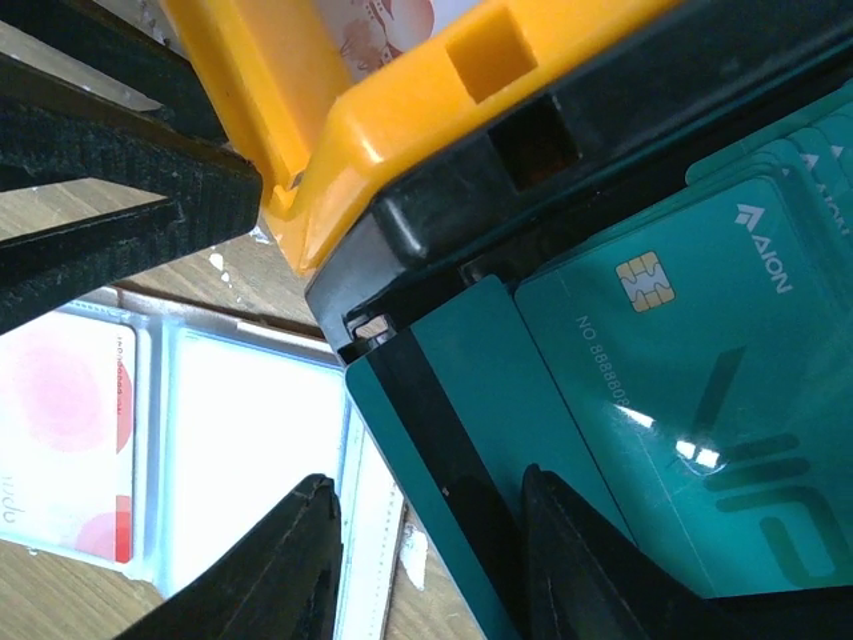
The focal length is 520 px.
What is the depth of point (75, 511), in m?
0.176
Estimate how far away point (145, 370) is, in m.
0.161
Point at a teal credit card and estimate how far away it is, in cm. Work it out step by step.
Location: (695, 343)
Opposite edges: (647, 220), (829, 585)
Span in pixels = √((829 − 647)² + (585 − 220)²) = 408 px
Actual span ≈ 8.4 cm
Distance from the camera = focal length × actual span ÷ span in pixels = 520 × 8.4 ÷ 408 = 10.7 cm
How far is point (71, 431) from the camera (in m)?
0.168
